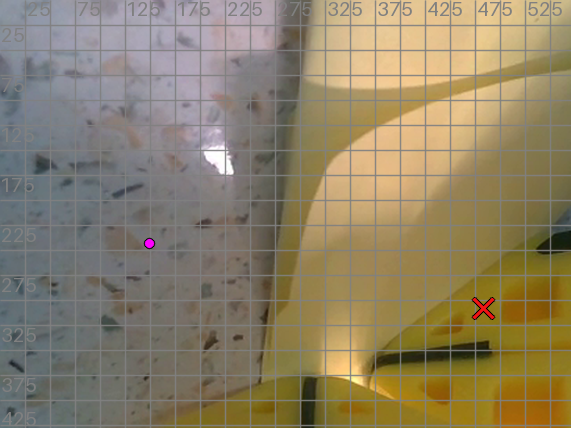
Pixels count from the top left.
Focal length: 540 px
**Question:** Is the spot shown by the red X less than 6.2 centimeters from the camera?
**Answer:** No.

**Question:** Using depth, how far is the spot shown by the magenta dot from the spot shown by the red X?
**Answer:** 5.9 centimeters or so.

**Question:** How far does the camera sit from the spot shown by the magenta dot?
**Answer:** I'd say 6.7 centimeters.

